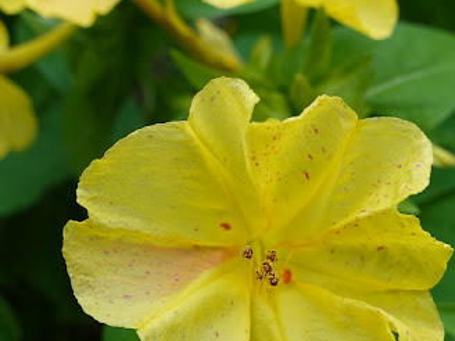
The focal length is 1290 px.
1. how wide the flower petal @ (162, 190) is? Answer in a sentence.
The width of the flower petal @ (162, 190) is 1.0 centimeters.
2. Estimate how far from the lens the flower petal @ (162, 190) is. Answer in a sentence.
The camera depth at the flower petal @ (162, 190) is 10.2 centimeters.
